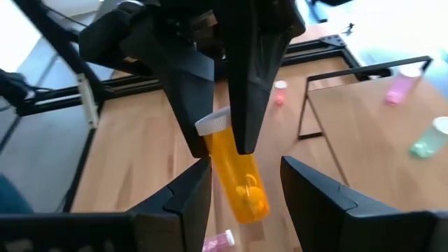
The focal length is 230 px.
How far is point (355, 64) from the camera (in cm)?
61.6
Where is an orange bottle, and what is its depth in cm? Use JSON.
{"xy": [244, 185], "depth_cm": 12.6}
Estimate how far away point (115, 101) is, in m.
0.685
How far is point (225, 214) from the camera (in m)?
0.440
